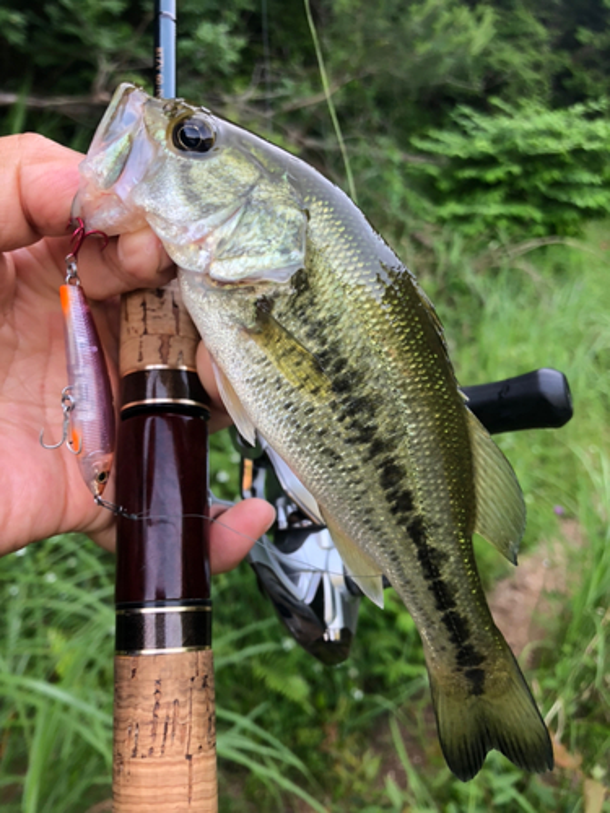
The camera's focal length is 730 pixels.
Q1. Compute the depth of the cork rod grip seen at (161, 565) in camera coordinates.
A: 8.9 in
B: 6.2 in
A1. B

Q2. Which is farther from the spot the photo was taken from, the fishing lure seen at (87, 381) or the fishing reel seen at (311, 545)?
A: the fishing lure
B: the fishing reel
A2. B

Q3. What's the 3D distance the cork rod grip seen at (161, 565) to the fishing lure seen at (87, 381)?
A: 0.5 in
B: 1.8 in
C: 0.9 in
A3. B

